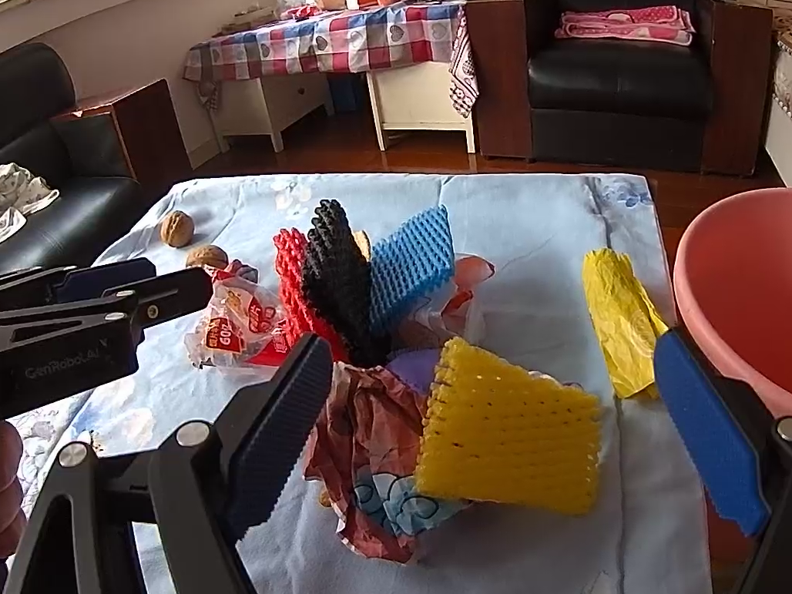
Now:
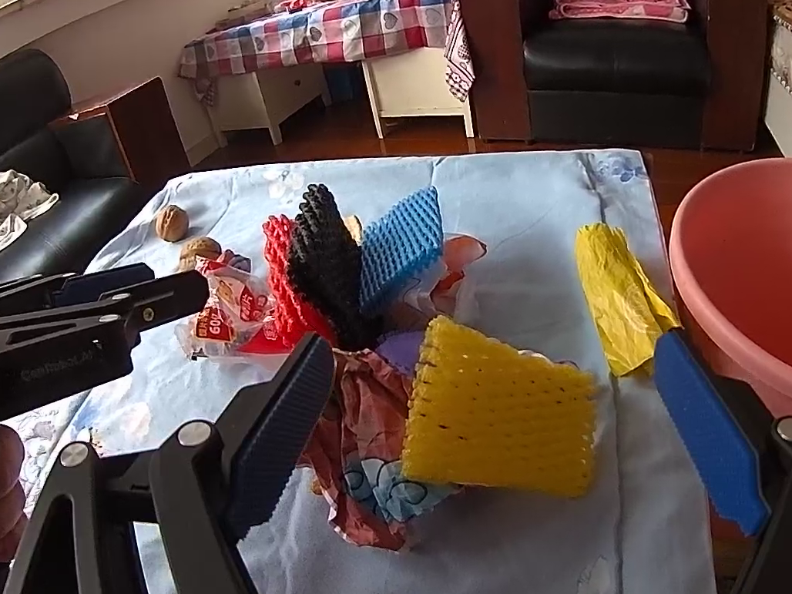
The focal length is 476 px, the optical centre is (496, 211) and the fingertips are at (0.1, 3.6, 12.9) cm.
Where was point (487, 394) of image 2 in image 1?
[499, 414]
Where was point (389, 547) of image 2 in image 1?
[397, 559]
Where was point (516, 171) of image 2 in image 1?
[523, 193]
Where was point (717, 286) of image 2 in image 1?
[719, 314]
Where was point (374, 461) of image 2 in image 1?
[386, 476]
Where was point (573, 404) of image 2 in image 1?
[579, 424]
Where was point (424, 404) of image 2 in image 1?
[439, 422]
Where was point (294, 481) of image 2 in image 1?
[298, 488]
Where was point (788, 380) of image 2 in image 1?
[785, 401]
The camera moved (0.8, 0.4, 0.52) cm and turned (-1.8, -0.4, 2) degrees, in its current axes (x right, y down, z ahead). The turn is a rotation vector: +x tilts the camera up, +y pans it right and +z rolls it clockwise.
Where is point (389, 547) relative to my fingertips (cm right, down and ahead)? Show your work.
In image 1: (397, 559)
Lens distortion: too large to triangulate
Depth by eye ≈ 14.6 cm
Right of the camera ≈ -4.1 cm
Down from the camera ≈ 12.9 cm
Offset = (right, down, depth) − fingertips = (-4.1, 12.9, 14.6) − (0.1, 3.6, 12.9) = (-4.2, 9.3, 1.7) cm
Is that point where the fingertips would close? no
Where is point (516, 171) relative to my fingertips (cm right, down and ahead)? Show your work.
In image 1: (523, 193)
Lens distortion: small
With the camera's turn undone = (523, 193) rotated by (1.8, 0.4, -2) degrees = (525, 177)
Disparity in x = 525 − 516 = 9 px, too small to triangulate
Depth by eye ≈ 37.9 cm
Right of the camera = (x − centre x) × depth ÷ focal length = (516 − 496) × 37.9 ÷ 476 = 1.6 cm
Down from the camera = (y − centre y) × depth ÷ focal length = (171 − 211) × 37.9 ÷ 476 = -3.2 cm
Offset = (right, down, depth) − fingertips = (1.6, -3.2, 37.9) − (0.1, 3.6, 12.9) = (1.5, -6.8, 25.0) cm
Is that point where the fingertips would close? no
